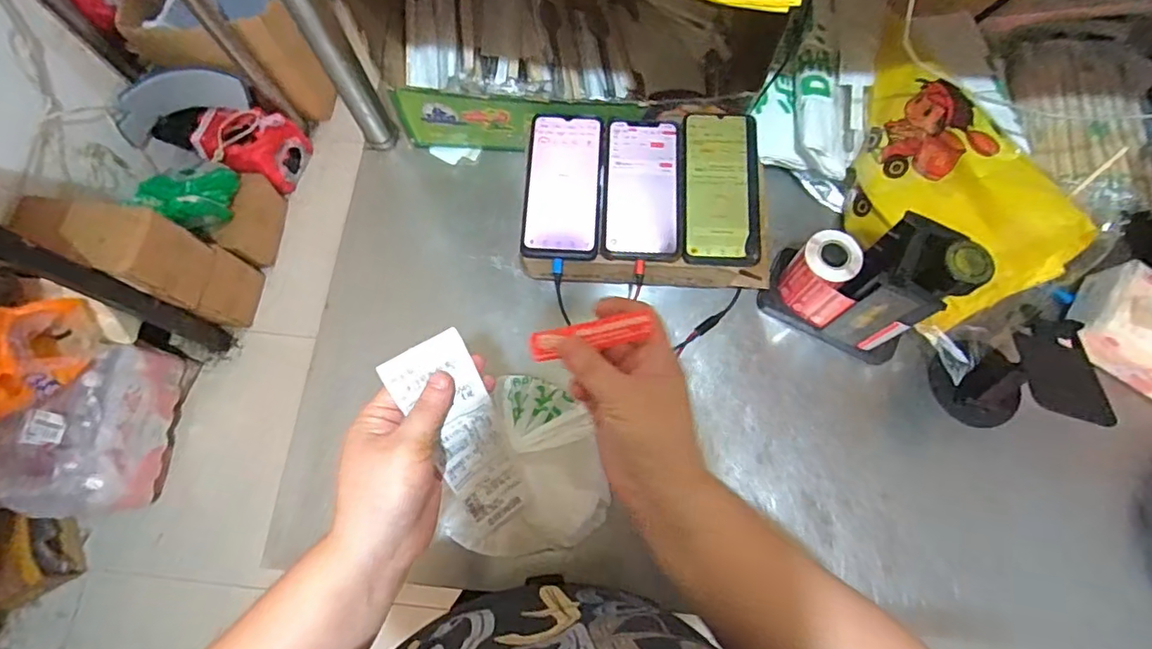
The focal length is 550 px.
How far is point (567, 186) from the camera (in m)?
0.558
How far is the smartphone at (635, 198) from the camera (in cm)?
56.3
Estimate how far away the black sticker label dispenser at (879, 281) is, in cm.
53.8
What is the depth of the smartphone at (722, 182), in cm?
55.7
